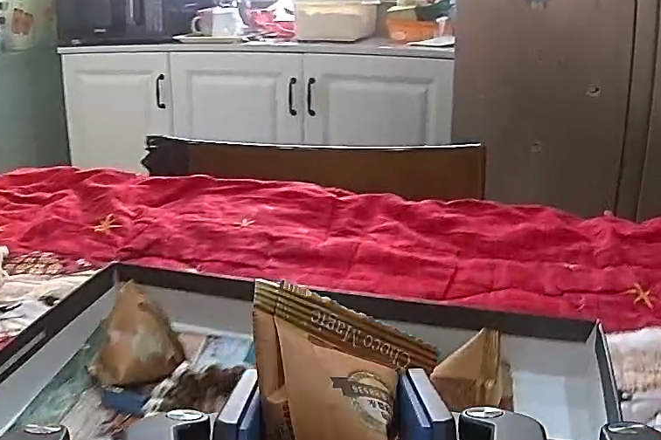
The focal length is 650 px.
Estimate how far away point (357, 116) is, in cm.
185.9
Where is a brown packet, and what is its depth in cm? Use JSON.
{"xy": [142, 349], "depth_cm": 34.3}
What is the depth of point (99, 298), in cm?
41.4
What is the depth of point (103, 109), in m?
2.106
